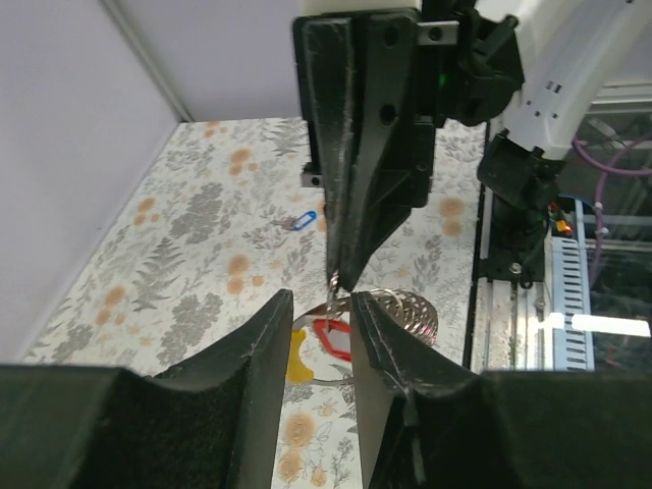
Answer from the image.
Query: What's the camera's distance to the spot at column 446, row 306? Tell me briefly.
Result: Maybe 526 millimetres.
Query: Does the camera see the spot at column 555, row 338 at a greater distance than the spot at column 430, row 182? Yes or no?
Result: Yes.
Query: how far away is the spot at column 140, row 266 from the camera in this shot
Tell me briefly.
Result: Looks like 726 millimetres.
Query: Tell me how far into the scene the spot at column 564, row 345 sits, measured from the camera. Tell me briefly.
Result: Somewhere near 459 millimetres.
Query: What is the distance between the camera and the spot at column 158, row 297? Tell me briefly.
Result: I'd say 670 millimetres.
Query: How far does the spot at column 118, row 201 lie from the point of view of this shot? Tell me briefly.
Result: 853 millimetres from the camera.
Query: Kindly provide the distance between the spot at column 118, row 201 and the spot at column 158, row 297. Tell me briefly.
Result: Straight line: 310 millimetres.
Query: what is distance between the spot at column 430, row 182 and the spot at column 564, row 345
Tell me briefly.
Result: Looks like 355 millimetres.
